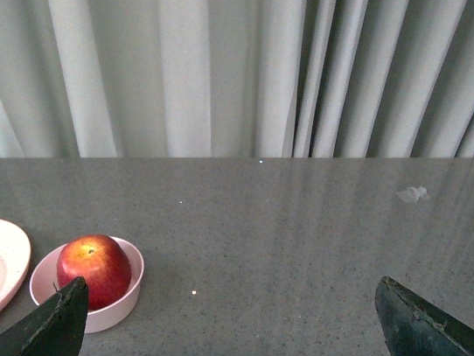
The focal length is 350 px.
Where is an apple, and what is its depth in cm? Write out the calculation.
Position in the image: (94, 257)
Edges: (67, 244), (121, 297)
Size in pixels = sqrt((121 - 67)^2 + (297 - 244)^2) = 76 px
Actual size ≈ 8.1 cm
Depth = focal length * actual size / size in pixels = 350 * 8.1 / 76 = 37.3 cm
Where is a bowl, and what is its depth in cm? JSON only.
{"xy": [102, 318], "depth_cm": 34.4}
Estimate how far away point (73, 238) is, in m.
0.499
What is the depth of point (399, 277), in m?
0.429
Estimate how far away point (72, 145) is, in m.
0.752
